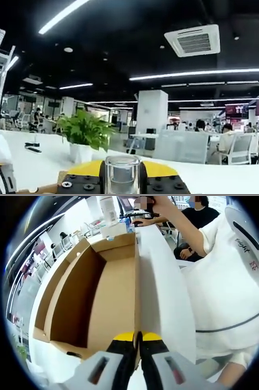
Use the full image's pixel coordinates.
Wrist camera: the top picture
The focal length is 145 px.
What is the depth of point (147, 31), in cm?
256.2
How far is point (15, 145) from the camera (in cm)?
86.5
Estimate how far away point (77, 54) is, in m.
3.614
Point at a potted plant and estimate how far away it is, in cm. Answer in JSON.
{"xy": [84, 135], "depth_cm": 78.5}
